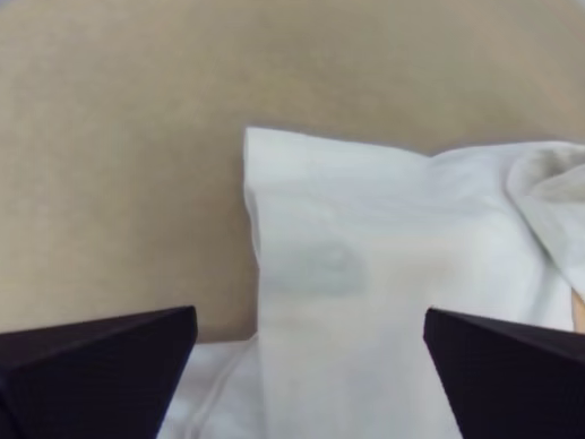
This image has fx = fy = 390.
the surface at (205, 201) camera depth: 18 cm.
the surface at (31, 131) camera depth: 17 cm.
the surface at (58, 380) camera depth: 5 cm.
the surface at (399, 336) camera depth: 18 cm.
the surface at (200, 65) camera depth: 20 cm.
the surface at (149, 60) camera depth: 20 cm.
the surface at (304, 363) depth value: 16 cm.
